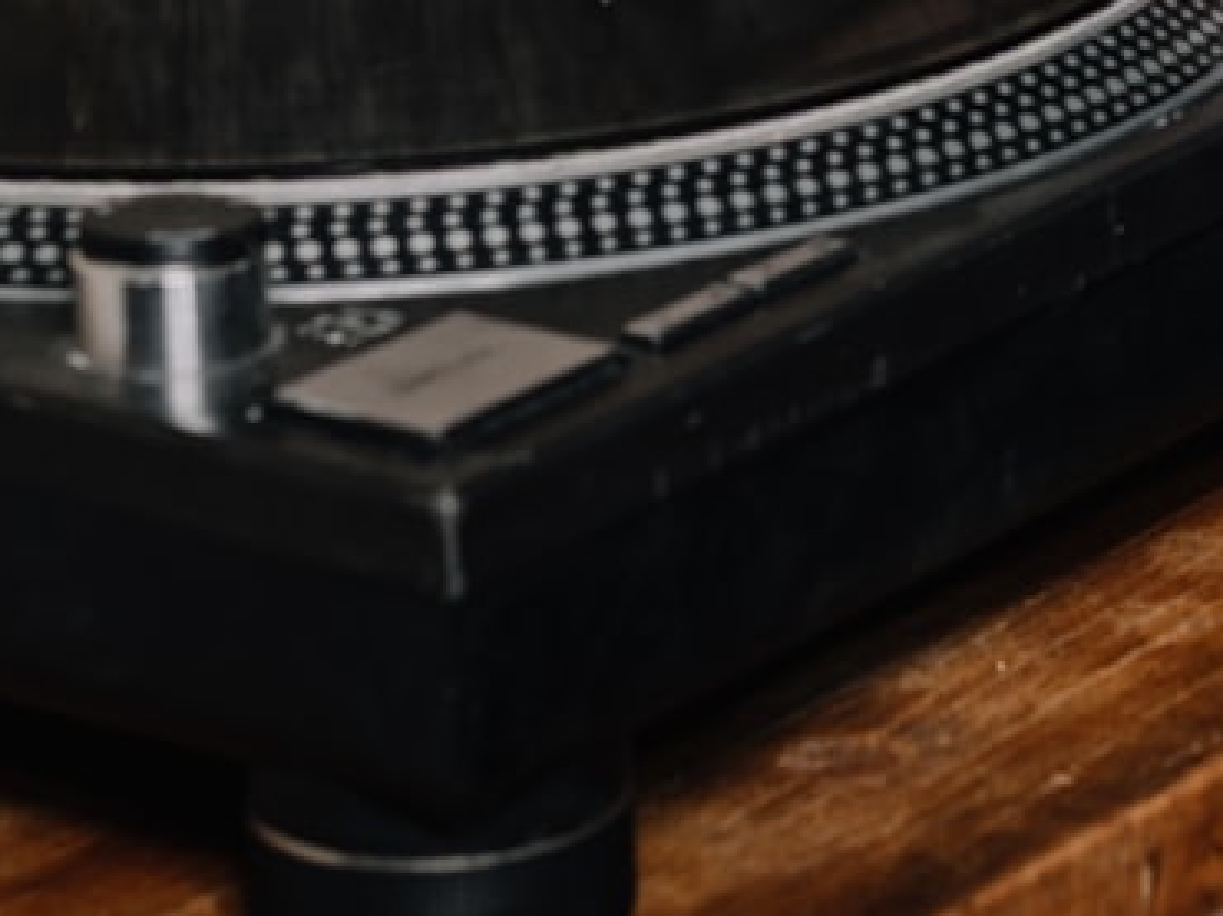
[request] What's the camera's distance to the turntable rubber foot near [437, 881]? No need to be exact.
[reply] Maybe 36 inches.
